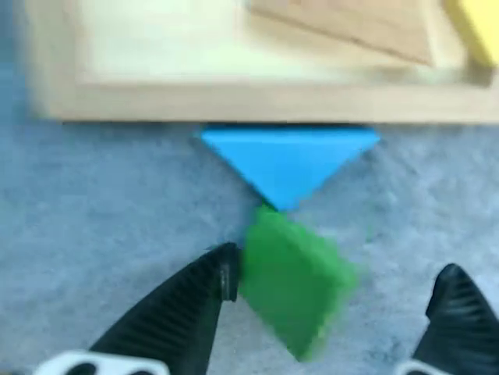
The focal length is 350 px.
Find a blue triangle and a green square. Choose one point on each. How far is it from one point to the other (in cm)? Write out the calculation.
Blue triangle: at (287, 164), depth ≈ 9.7 cm
Green square: at (296, 285), depth ≈ 9.9 cm
Gap in the image plane ≈ 3.4 cm
Depth gap = 9.9 - 9.7 = 0.2 cm
Distance = sqrt(gap in the image plane^2 + depth gap^2) = sqrt(3.4^2 + 0.2^2) = 3.4 cm
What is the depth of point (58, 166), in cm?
9.5
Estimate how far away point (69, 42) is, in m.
0.08
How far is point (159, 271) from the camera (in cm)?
11.7
